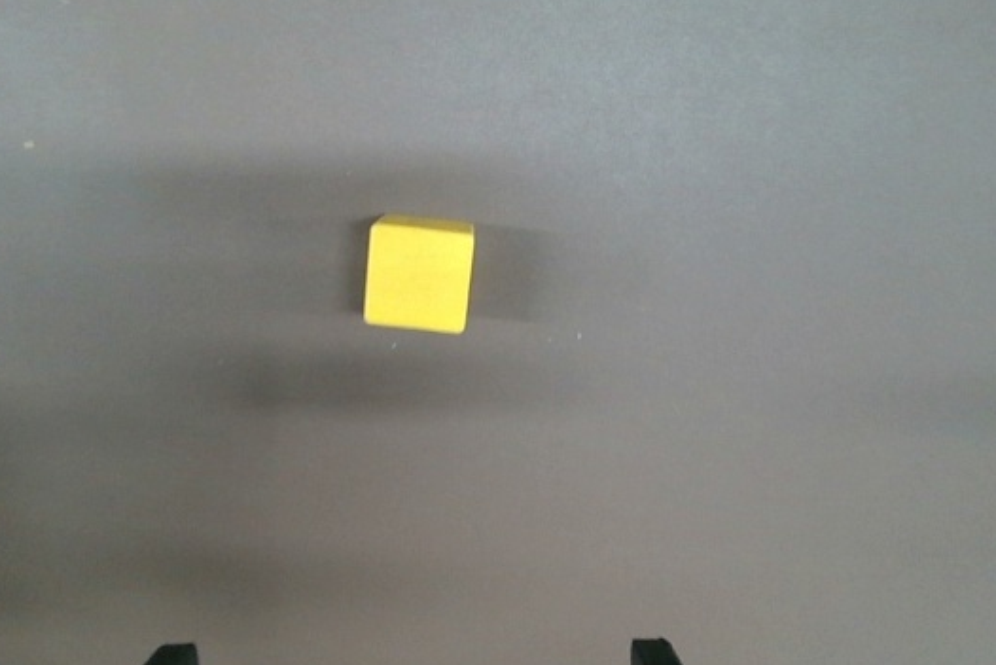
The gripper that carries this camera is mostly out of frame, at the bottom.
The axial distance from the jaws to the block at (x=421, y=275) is 214 millimeters.
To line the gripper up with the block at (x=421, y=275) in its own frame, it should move 9 millimeters left and 91 millimeters up.
